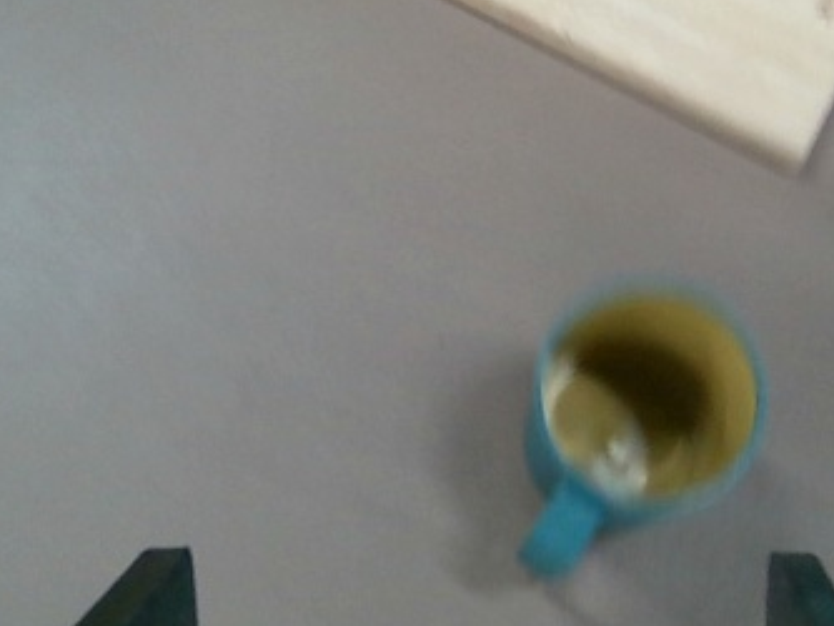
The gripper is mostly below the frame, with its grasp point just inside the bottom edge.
The arm's lateral step to align the jaws with the cup at (644, 409) is 0.056 m right.
